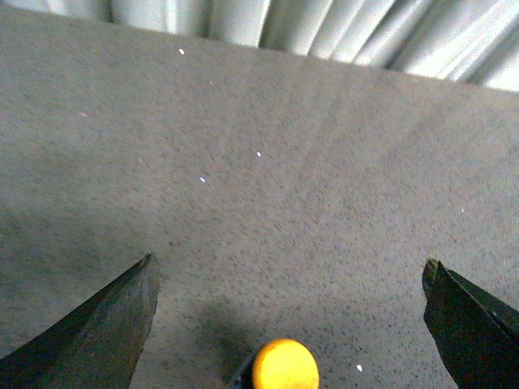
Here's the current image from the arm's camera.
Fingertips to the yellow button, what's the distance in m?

0.096 m

